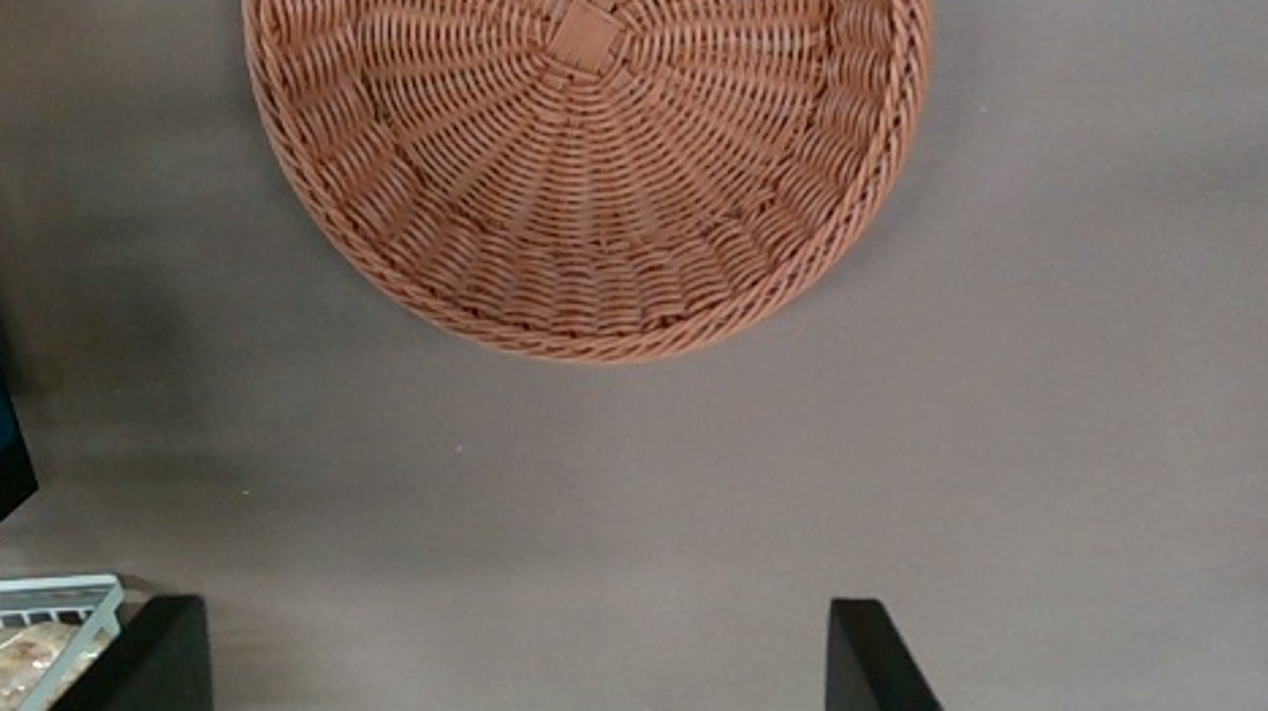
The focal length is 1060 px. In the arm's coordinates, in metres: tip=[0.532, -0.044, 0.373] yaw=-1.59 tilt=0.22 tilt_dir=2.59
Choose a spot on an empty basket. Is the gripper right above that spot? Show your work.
Empty basket: pixel (590, 12)
Where the gripper would land: (660, 122)
Error right in the picture ≈ -0.032 m
Error up in the picture ≈ 0.051 m
Picture right, in the arm's axes = (cos(yaw), sin(yaw)) = (cos(-1.59), sin(-1.59)) = (-0.019, -1.000)
Picture up, in the arm's axes = (-sin(yaw), cos(yaw)) = (1.000, -0.019)
Move = error right × picture right + error up × picture up = -0.032 × (-0.019, -1.000) + 0.051 × (1.000, -0.019) = (0.052, 0.031) m
New position = tip + move = (0.532, -0.044) + (0.052, 0.031) = (0.584, -0.013) m
Length of the move = √(0.052² + 0.031²) = 0.061 m
Lined up (within 0.02 m)? 0.061 ≥ 0.02, so no
